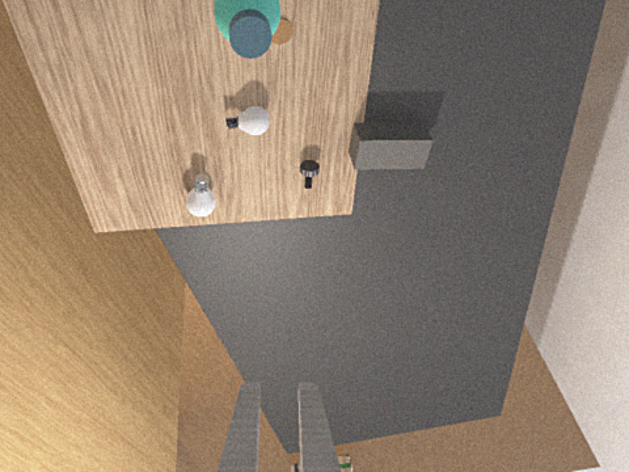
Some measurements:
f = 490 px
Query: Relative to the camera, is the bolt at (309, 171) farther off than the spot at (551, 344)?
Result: No.
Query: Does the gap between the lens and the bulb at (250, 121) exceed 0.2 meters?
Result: Yes.
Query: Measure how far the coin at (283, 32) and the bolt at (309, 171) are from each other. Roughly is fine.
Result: Roughly 0.16 meters.
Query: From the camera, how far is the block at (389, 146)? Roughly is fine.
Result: Estimated at 0.56 meters.
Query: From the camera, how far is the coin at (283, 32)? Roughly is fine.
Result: The coin at (283, 32) sits about 0.48 meters away.
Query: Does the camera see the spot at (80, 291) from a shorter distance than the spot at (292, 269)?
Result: No.
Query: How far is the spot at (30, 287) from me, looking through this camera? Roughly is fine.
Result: Approximately 0.83 meters.
